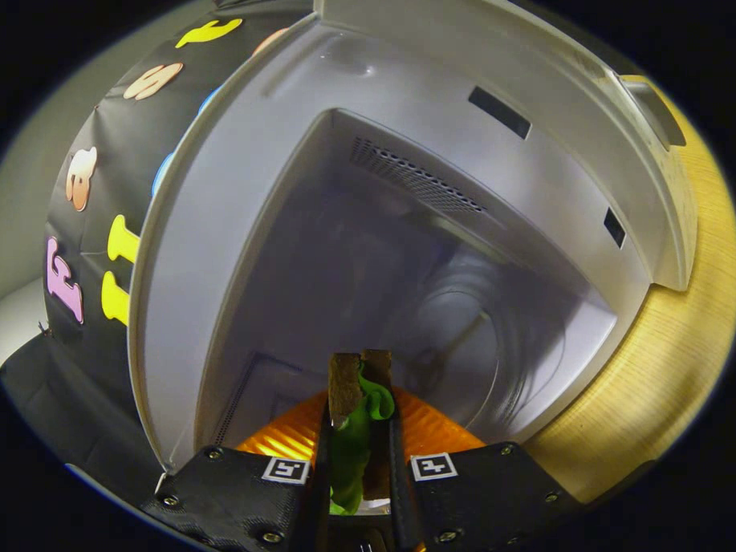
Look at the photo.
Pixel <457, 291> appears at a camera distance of 10.5 in.
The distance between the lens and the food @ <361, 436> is 3.5 in.
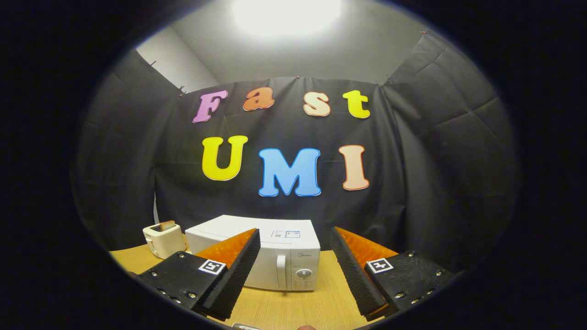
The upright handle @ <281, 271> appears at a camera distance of 11.3 in.
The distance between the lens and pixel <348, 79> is 39.6 in.
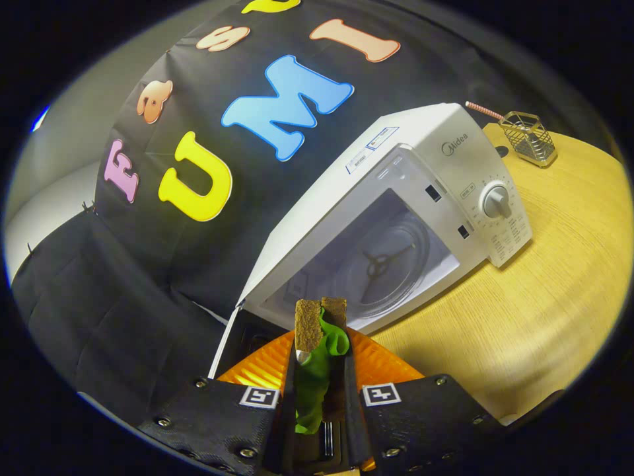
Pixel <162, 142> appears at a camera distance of 23.3 in.
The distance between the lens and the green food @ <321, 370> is 3.6 in.
